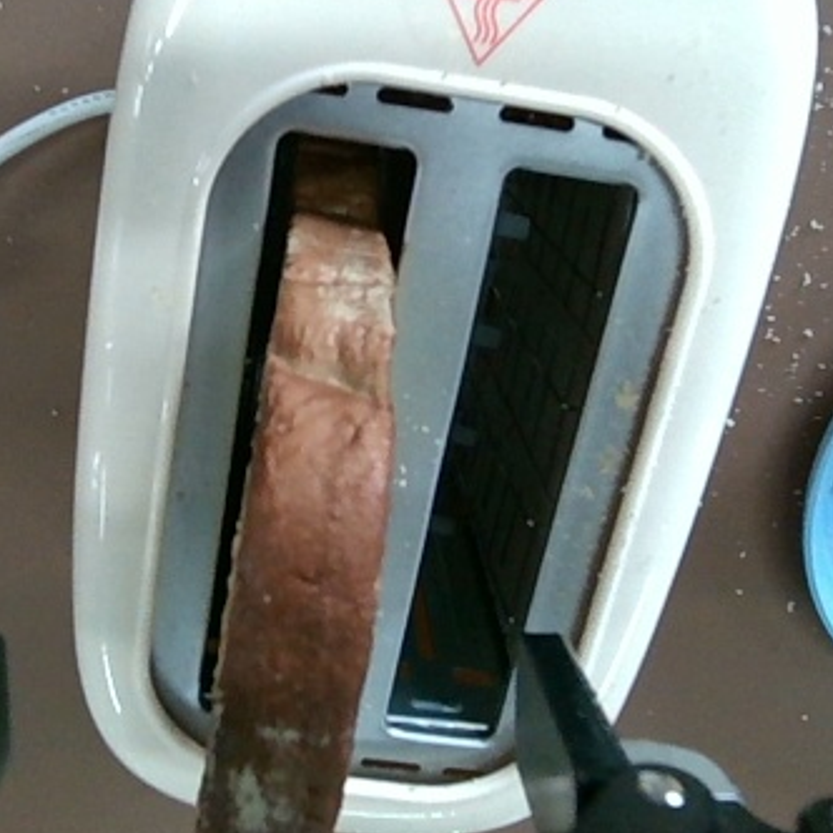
- Up-down offset from the TCP line to the bread slice, per the wrist camera?
Options: 1.4 inches down | 1.4 inches up
- 1.4 inches up
- what sideways move puts the gripper in line with the bread slice?
- 0.4 inches to the right
